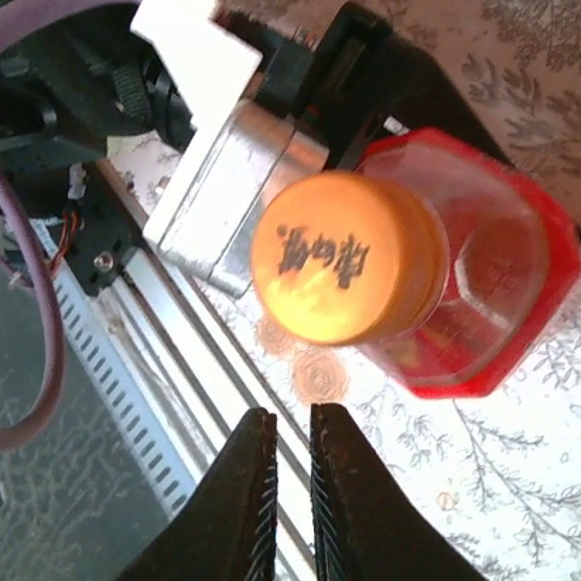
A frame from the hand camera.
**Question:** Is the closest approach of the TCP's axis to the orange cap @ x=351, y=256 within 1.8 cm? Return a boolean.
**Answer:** false

